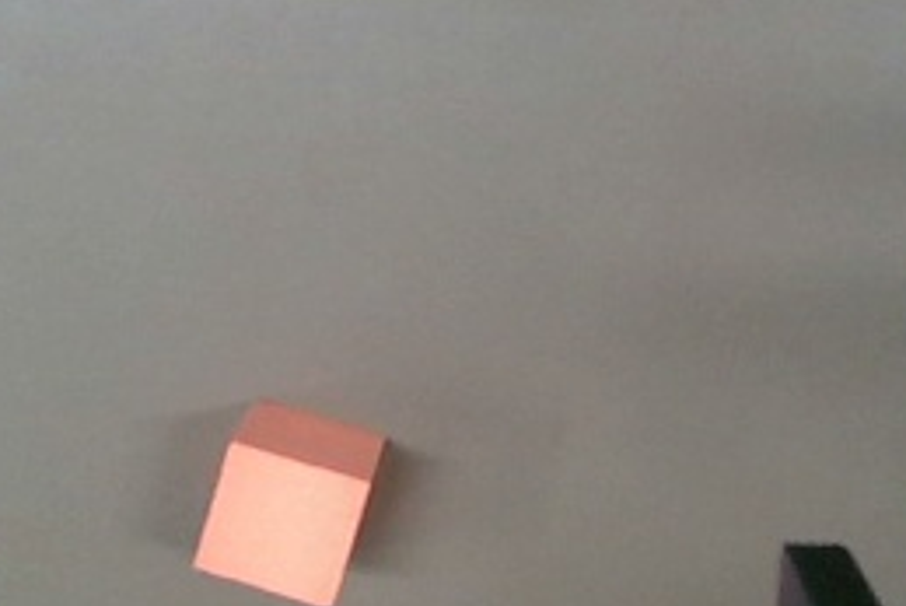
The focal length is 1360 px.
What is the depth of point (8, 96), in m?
0.623
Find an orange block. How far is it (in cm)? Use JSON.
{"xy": [281, 534], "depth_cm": 58.3}
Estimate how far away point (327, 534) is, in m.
0.582
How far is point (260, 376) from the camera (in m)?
0.632
